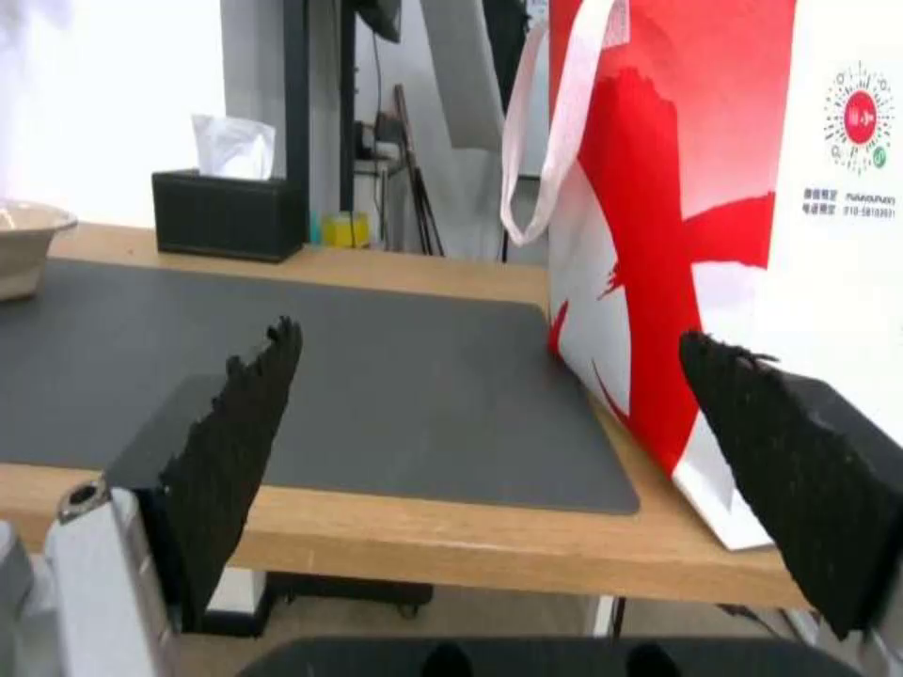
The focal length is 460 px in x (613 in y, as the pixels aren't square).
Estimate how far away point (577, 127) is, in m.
0.290
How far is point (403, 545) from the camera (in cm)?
27.0
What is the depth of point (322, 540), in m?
0.269
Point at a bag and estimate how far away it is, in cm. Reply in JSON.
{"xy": [720, 180], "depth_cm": 26.1}
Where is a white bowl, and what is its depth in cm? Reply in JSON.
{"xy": [26, 231], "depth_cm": 46.8}
